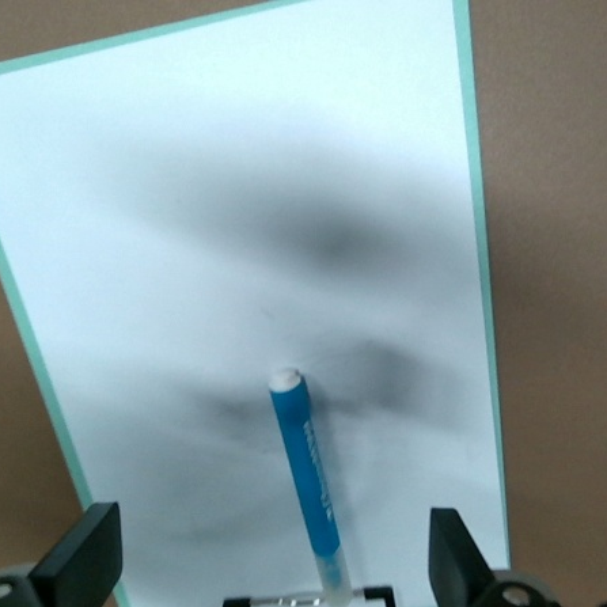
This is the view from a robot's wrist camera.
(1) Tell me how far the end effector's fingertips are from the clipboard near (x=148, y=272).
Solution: 13.1 cm
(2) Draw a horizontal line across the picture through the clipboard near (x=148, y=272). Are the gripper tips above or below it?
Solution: below
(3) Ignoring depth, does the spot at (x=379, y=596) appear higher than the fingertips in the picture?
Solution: no
